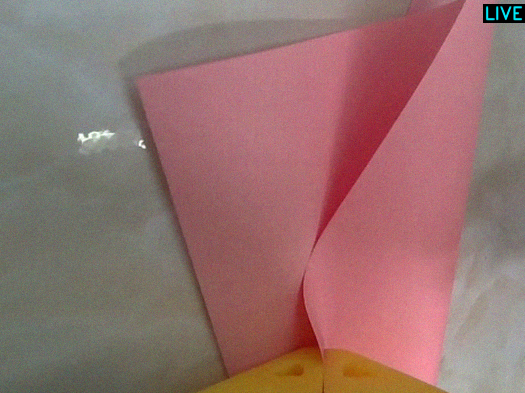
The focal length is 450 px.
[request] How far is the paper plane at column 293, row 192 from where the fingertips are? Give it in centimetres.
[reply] 4.0
